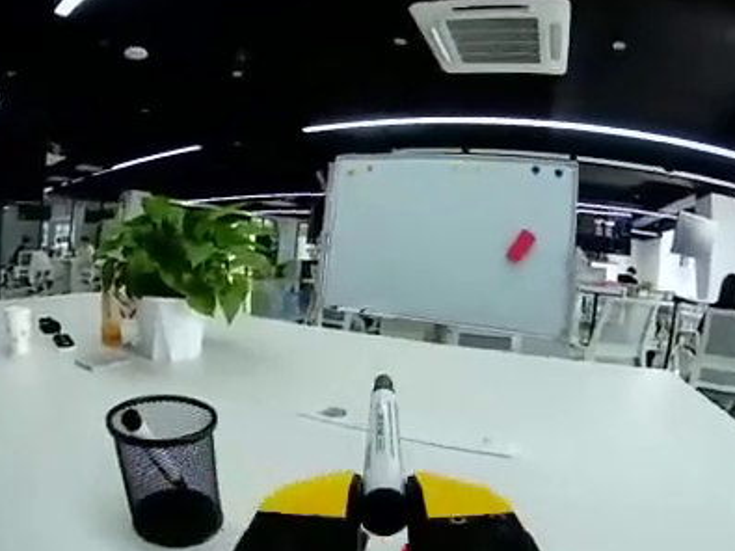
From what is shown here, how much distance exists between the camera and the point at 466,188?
51.12 inches

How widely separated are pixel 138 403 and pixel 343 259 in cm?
121.5

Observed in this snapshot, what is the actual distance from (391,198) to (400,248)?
18.8cm

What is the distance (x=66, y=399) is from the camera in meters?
0.435

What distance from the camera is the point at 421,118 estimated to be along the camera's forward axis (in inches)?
152.17

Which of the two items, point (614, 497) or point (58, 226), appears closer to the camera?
point (614, 497)

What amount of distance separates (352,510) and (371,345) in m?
0.928

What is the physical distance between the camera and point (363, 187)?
4.759 ft

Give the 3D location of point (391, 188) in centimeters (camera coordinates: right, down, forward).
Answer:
(8.8, -31.6, 140.5)

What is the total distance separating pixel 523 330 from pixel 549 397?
2.002 feet

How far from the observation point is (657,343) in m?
2.856

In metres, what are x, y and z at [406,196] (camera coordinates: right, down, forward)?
(0.140, -0.284, 1.383)

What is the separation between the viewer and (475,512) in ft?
0.258

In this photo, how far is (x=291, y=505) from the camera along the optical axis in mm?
81

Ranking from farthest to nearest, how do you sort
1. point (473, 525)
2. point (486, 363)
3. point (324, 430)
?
1. point (486, 363)
2. point (324, 430)
3. point (473, 525)

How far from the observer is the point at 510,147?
15.011ft

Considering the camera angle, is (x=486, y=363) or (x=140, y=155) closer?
(x=486, y=363)

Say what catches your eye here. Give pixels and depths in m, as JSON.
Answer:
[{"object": "whiteboard", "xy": [447, 242], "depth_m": 1.321}, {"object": "marker", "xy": [382, 449], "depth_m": 0.126}]
